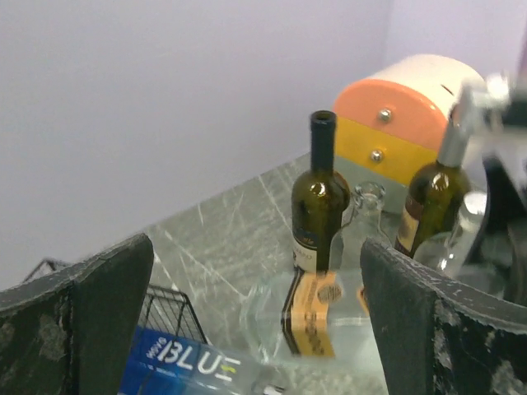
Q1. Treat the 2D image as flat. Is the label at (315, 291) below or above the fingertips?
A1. below

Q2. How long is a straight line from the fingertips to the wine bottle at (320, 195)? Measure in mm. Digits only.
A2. 288

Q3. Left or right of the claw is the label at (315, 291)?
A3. right

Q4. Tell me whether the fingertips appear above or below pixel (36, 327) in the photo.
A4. above

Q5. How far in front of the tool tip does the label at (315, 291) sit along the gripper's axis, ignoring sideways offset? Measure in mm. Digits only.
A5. 42

